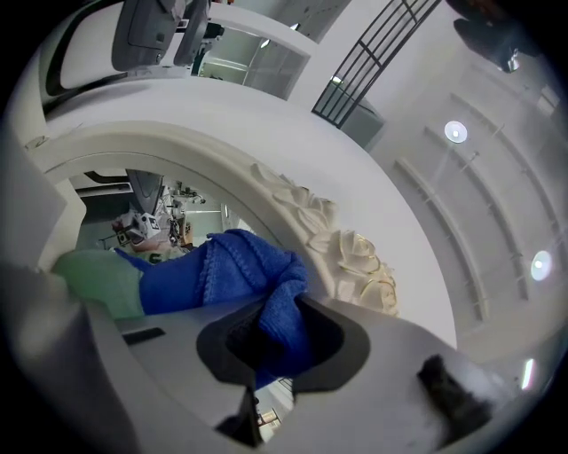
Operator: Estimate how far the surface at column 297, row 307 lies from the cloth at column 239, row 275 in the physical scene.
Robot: approximately 5.1 cm
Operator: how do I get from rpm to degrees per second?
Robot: Multiply the rpm by 6 to get degrees per second.
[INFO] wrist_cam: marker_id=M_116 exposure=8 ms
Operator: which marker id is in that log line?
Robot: The marker id is M_116.
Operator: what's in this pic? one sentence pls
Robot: A gripper holds a blue cloth near a pale curved frame decorated with carved roses.
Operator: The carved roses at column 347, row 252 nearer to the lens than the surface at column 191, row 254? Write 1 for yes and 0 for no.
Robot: 0
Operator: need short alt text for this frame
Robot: Fisheye view of a gripper with a blue cloth by a rose-carved mirror frame.
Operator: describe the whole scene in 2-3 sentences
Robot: This is a wide, round-edged view of a bright indoor space, tilted so the ceiling lights are on the right. A blue cloth is held in the gripper close to a mirror with a pale frame and carved roses. The mirror reflects a cluttered area, and there is a dark barred grille near the top.
